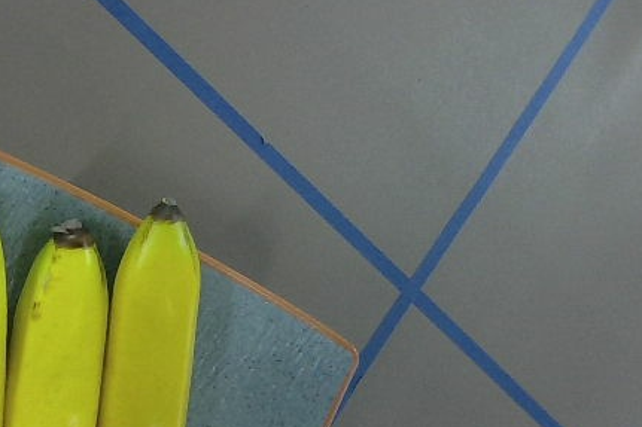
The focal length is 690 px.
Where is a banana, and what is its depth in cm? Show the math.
Location: (57, 341)
Endpoints: (10, 367), (100, 375)
Size in pixels = √((100 − 10)² + (375 − 367)²) = 90 px
Physical size ≈ 3.6 cm
Depth = focal length × physical size ÷ size in pixels = 690 × 3.6 ÷ 90 = 27.6 cm
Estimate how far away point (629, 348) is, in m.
0.50
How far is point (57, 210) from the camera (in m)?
0.30
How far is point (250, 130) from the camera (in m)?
0.39
